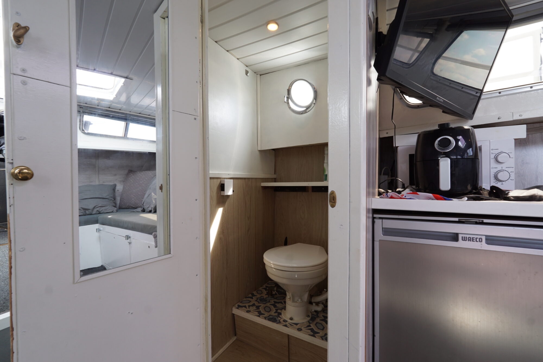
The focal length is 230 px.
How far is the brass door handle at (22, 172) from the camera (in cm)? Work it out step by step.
Endpoints: (10, 173), (33, 173)
Real size ≈ 5.2 cm
Size in the image = 33 − 10 = 23 px
Distance from the camera = focal length × real size / size in the image = 230 × 5.2 / 23 = 52.0 cm
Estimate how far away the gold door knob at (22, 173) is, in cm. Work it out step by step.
Endpoints: (10, 173), (33, 173)
Real size ≈ 5.2 cm
Size in the image = 33 − 10 = 23 px
Distance from the camera = focal length × real size / size in the image = 230 × 5.2 / 23 = 52.0 cm
